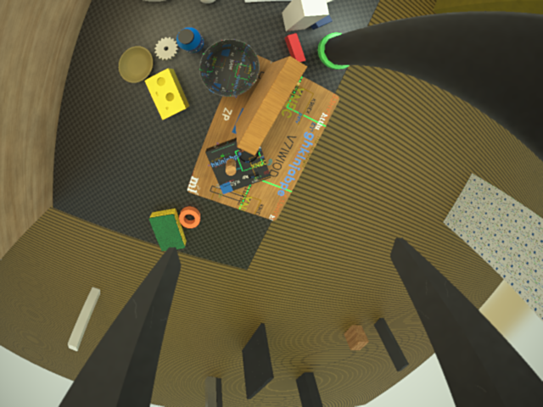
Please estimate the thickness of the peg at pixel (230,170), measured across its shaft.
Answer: about 2.3 cm
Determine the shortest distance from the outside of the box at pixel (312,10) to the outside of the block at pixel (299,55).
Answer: about 1.3 cm
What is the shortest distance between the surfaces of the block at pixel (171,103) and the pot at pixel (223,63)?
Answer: about 6.1 cm
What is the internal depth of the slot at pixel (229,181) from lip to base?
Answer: about 0.3 cm
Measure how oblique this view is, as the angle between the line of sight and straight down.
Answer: about 29°
